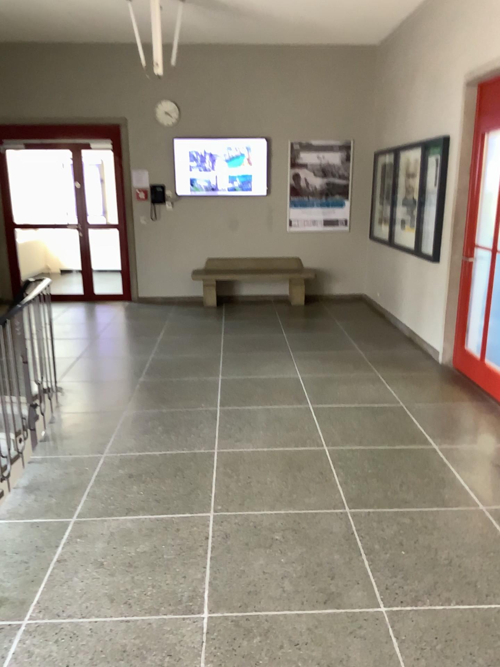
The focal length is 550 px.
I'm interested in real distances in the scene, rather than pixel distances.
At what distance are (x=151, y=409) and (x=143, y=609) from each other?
2002 mm

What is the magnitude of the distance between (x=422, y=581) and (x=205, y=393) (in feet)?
7.78

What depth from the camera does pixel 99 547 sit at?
252 centimetres

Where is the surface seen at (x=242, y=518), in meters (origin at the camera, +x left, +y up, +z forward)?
(0.03, -0.95, 2.73)

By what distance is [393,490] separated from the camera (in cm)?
296

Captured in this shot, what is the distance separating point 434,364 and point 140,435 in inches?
109

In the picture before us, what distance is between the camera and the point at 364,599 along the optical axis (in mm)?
2182

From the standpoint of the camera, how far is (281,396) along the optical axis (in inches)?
168

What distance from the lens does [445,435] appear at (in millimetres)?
3611

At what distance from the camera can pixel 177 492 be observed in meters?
2.97

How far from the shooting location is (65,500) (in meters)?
2.89

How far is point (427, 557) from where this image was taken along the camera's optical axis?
2422mm

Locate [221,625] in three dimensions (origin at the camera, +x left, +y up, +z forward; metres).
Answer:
(0.10, -1.12, 2.07)

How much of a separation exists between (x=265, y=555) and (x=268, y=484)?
608mm

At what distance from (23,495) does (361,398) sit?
2462 millimetres

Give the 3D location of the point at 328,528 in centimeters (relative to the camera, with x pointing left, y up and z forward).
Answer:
(-38, -97, 263)

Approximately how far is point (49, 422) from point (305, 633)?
8.09 feet

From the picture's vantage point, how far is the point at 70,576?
7.66 feet
